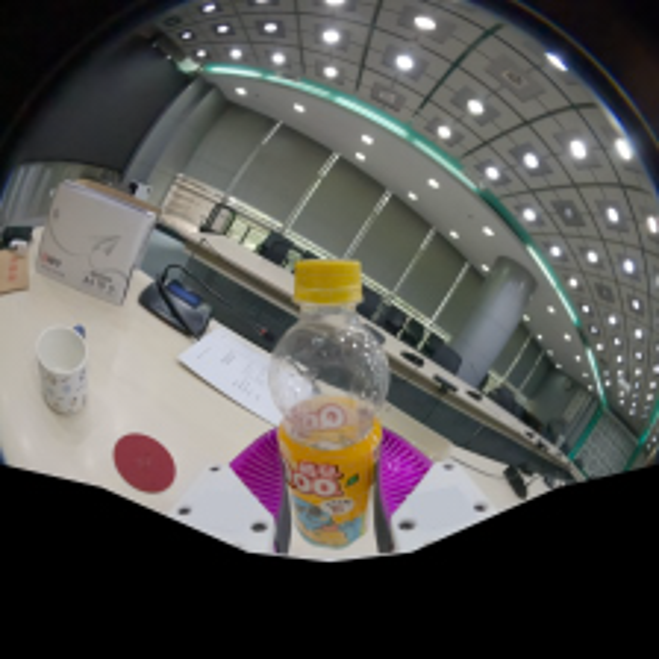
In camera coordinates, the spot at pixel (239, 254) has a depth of six feet.
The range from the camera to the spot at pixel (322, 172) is fifteen feet.
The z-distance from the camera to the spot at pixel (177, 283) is two feet.
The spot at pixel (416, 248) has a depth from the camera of eighteen feet.
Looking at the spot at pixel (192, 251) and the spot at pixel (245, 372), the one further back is the spot at pixel (192, 251).
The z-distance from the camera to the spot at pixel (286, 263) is sixteen feet.
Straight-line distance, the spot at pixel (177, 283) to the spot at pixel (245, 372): one foot.
